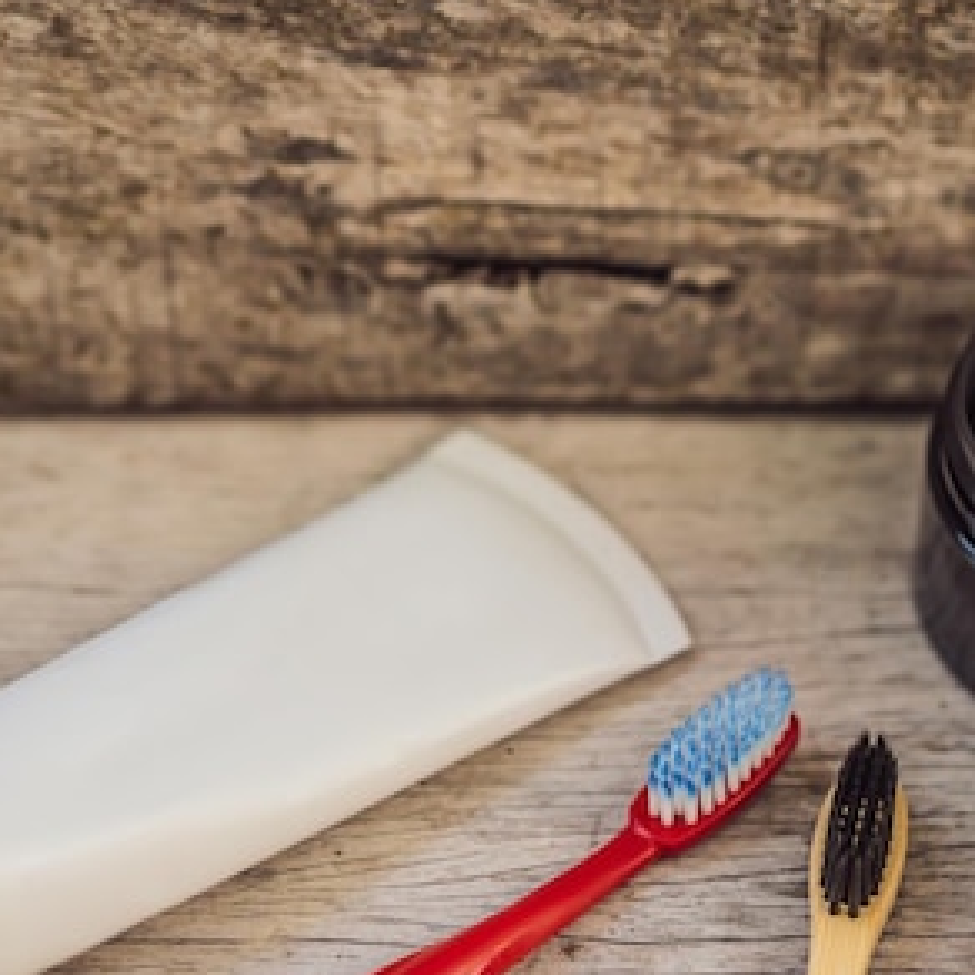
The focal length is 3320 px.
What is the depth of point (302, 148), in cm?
49.1
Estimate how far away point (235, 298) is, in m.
0.509
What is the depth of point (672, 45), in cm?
48.3
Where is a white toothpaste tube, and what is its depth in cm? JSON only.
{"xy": [181, 752], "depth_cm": 44.4}
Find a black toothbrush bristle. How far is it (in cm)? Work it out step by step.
Pixel: (859, 826)
Edges: (846, 913), (876, 736)
Size in pixels = sqrt((876 - 846)^2 + (913 - 736)^2) = 180 px
Physical size: about 2.4 cm
Distance from the camera = focal length * physical size / size in pixels = 3320 * 2.4 / 180 = 44.3 cm
